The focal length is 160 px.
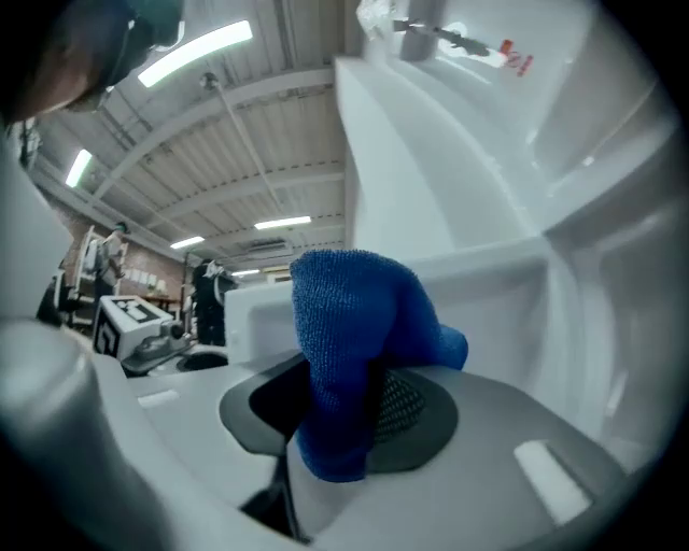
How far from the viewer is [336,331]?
0.08 metres

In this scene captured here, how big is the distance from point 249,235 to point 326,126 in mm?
3023

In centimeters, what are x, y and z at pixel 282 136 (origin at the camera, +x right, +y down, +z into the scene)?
(-87.9, -200.7, 195.0)

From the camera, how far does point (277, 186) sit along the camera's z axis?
2596 mm

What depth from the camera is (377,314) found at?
0.257 feet

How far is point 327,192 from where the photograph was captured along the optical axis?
10.329 feet

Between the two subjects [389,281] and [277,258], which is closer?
[389,281]

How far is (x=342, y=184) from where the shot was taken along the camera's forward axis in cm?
299.0

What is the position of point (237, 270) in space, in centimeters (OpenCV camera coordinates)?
(-323.5, -0.5, 458.0)

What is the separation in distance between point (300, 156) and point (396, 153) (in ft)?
8.68

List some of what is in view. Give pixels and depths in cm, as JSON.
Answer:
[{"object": "blue cloth", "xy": [354, 322], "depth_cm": 7.6}]

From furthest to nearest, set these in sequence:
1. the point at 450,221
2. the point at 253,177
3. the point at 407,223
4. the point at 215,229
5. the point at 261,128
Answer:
the point at 215,229, the point at 253,177, the point at 261,128, the point at 407,223, the point at 450,221

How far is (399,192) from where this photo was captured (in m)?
0.44

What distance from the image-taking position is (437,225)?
293 mm

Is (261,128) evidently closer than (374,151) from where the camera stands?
No

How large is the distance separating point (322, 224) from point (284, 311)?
4.07m

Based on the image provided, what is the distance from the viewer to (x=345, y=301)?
0.08 meters

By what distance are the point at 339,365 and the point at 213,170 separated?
137.78 inches
